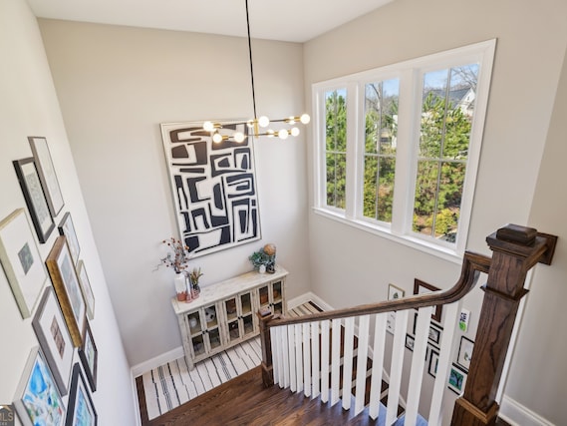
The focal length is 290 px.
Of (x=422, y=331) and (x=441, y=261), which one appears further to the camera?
(x=441, y=261)

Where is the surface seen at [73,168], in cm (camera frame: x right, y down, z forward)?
(-175, -37, 233)

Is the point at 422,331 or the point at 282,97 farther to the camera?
the point at 282,97

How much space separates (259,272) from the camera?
3674mm

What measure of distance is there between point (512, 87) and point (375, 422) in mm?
2169

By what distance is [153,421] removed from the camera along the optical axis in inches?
106

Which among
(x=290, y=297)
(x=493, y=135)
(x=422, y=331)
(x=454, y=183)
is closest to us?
(x=422, y=331)

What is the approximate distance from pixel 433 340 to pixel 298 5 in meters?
3.04

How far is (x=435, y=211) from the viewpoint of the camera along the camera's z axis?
8.68 ft

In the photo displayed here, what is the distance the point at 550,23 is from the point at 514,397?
7.09 feet

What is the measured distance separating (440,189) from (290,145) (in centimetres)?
179

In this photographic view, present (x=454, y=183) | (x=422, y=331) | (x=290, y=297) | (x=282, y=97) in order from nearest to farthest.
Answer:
1. (x=422, y=331)
2. (x=454, y=183)
3. (x=282, y=97)
4. (x=290, y=297)

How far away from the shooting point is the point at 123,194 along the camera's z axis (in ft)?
8.96

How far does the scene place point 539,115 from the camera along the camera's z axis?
1833 mm

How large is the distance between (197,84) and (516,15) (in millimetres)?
2509

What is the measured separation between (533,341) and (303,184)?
2.73 m

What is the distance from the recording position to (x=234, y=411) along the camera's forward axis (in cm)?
255

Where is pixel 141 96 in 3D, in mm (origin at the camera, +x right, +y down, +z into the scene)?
(-1332, -1085, 2644)

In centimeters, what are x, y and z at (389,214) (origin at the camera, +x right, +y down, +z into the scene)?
(109, 2, 309)

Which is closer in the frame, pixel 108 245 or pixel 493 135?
pixel 493 135

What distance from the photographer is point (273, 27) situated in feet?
9.33

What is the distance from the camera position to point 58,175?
1701 millimetres

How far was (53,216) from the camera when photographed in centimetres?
135
